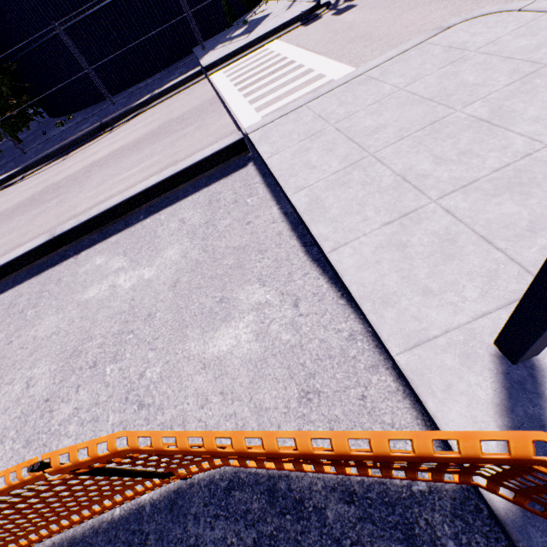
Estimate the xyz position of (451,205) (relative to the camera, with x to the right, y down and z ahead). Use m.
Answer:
(1.80, -0.69, 2.77)

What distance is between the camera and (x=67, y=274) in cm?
559

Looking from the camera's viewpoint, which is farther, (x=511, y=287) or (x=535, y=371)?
(x=511, y=287)

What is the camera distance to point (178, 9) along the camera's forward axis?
13.1 metres

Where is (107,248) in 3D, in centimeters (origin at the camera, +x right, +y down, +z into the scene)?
(-345, -52, 567)

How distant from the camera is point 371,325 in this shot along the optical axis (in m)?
2.35

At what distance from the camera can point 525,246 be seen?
2.27 m

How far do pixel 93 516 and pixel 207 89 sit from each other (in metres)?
11.2

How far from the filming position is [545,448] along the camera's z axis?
1.55 meters

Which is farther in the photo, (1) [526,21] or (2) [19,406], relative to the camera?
(1) [526,21]

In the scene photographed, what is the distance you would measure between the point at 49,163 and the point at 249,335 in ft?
42.6

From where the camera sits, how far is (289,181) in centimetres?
400

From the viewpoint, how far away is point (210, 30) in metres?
14.2

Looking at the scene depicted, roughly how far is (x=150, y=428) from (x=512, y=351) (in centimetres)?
300

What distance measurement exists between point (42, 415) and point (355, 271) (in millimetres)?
3914

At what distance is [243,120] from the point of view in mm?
6742

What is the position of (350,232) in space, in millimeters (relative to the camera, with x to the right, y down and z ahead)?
(851, -447, 3010)

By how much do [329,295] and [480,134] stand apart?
265 cm

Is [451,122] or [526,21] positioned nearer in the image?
[451,122]

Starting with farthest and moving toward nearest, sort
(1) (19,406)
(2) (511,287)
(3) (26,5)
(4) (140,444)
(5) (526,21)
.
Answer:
(3) (26,5), (5) (526,21), (1) (19,406), (4) (140,444), (2) (511,287)

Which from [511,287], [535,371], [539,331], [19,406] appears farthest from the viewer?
[19,406]

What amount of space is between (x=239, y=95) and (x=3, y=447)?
8.90 m

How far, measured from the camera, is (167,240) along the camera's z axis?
506 centimetres
